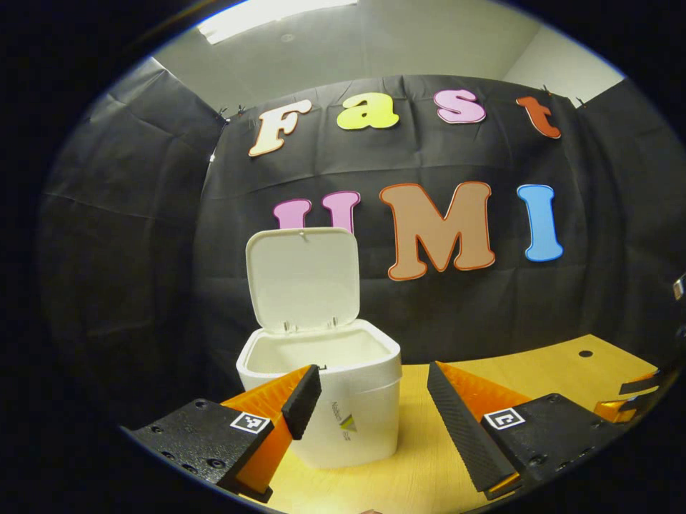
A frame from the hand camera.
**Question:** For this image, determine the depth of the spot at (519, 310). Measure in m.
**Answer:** Around 0.516 meters.

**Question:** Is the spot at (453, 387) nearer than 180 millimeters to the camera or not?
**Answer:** Yes

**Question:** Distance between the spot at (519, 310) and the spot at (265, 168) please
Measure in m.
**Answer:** About 1.057 meters.

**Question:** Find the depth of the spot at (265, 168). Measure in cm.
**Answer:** The spot at (265, 168) sits about 78.7 centimeters away.

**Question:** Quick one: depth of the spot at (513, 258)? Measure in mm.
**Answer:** Close to 526 millimeters.

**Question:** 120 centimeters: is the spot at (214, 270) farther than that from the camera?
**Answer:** No

